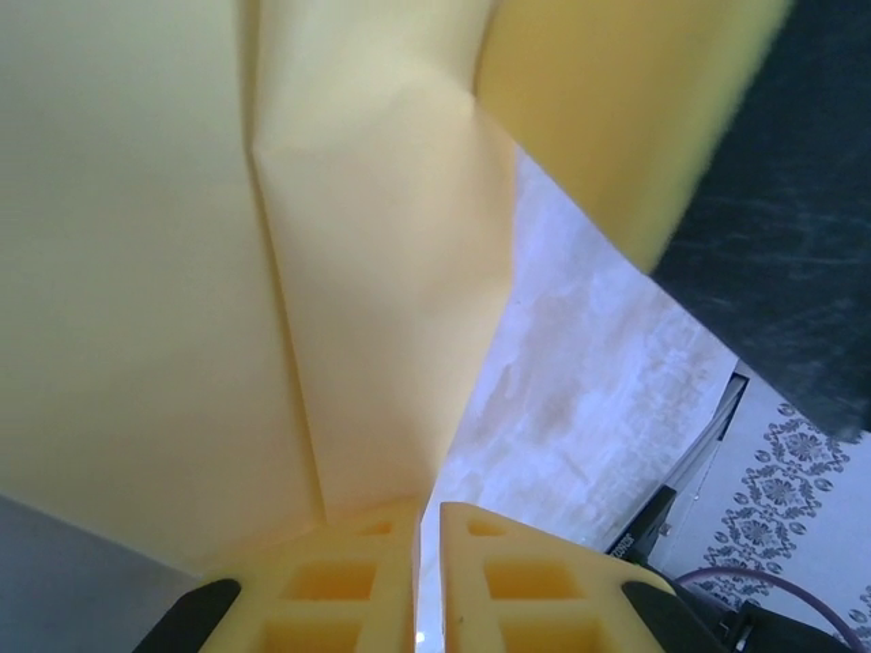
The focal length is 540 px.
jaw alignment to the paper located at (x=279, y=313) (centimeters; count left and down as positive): [+2.0, -4.3]
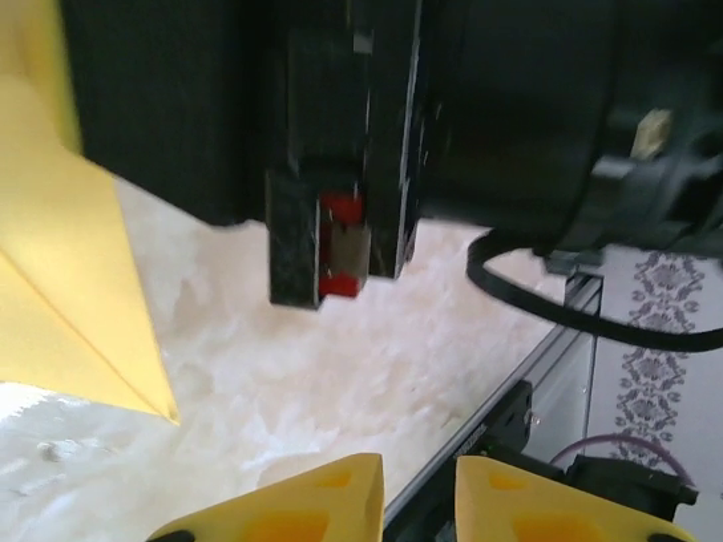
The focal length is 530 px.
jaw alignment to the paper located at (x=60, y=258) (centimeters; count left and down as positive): [+9.8, -1.8]
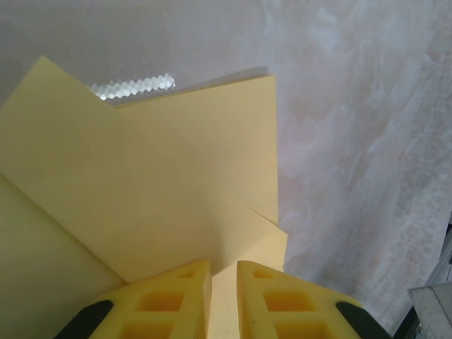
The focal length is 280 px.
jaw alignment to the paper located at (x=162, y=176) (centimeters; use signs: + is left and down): [+1.6, -3.8]
